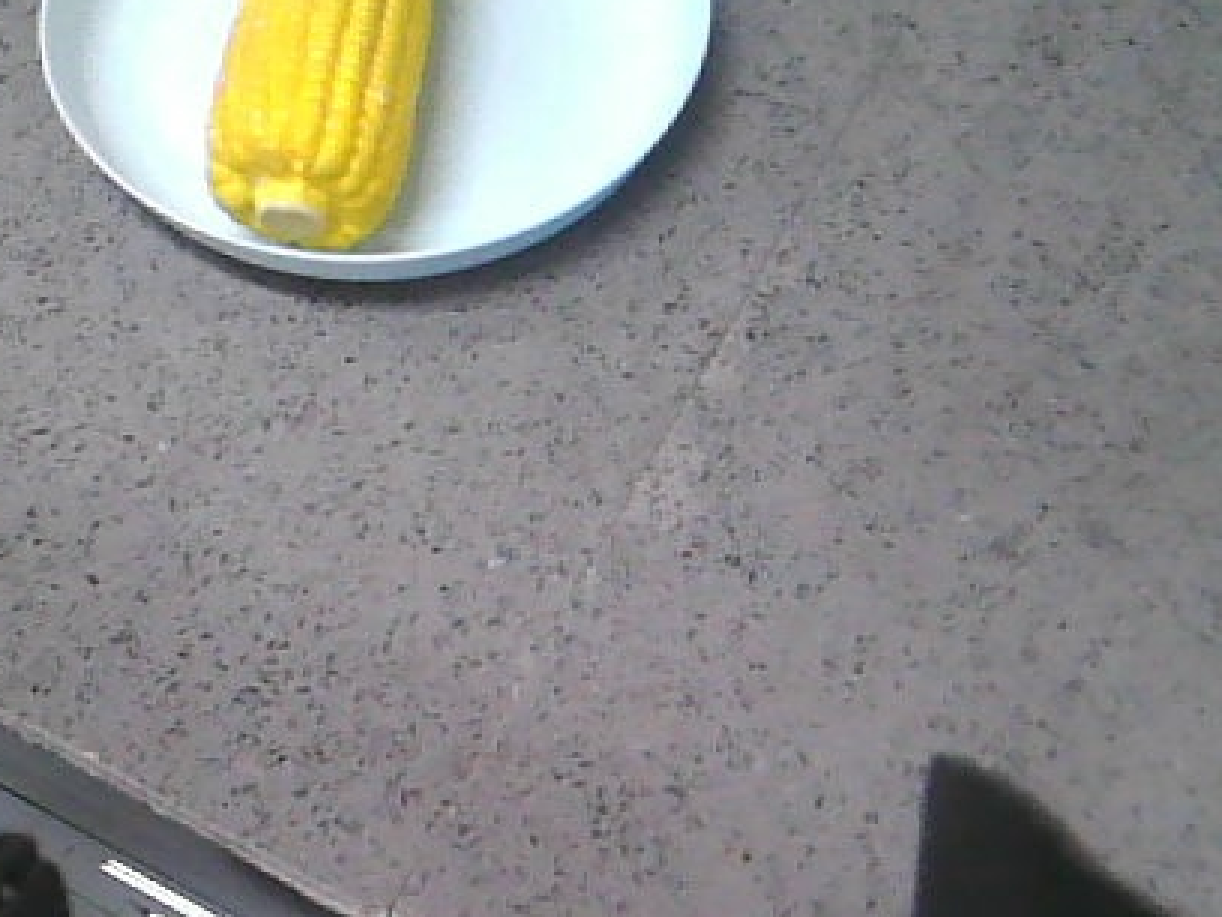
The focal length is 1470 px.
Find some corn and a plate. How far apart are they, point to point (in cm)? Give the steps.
Corn: pixel (312, 118), depth ≈ 35.6 cm
Plate: pixel (573, 7), depth ≈ 43.2 cm
Gap across the image ≈ 8.6 cm
Depth gap = 43.2 - 35.6 = 7.6 cm
Distance = sqrt(gap across the image^2 + depth gap^2) = sqrt(8.6^2 + 7.6^2) = 11.5 cm
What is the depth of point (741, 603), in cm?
34.3
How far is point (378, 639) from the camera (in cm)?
34.0
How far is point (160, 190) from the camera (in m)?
0.39
